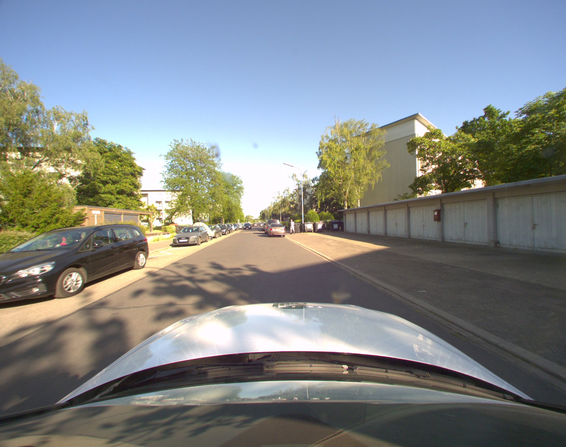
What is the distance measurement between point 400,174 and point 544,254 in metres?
27.6

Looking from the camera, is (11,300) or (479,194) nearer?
(11,300)

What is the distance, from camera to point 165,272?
701cm

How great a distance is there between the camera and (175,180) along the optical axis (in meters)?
39.3

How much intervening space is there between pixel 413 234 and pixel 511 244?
5.95 metres

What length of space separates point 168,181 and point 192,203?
19.3 feet

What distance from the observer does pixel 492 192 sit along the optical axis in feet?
32.5

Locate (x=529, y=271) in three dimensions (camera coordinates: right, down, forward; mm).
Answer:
(6449, 1293, 5631)

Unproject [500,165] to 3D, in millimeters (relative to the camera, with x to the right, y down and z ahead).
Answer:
(18599, -4926, 18482)

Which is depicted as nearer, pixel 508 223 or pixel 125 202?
pixel 508 223

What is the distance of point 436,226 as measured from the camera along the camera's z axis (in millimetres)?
13293

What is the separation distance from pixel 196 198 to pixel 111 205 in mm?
12796

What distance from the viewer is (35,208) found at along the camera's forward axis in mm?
14457

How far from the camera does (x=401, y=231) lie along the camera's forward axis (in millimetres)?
16436

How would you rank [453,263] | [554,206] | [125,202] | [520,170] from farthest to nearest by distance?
[125,202] → [520,170] → [554,206] → [453,263]

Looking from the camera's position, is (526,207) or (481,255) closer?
(481,255)

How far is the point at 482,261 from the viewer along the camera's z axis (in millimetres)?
7169

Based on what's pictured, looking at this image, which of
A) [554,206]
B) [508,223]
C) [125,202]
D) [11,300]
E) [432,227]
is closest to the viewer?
[11,300]

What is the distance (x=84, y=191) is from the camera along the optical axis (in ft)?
97.5

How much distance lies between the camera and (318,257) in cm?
955

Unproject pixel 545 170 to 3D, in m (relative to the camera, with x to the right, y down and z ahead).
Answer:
(19.49, -3.82, 15.94)

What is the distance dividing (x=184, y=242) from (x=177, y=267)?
7.43 m

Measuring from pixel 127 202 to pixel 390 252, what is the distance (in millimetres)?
33903
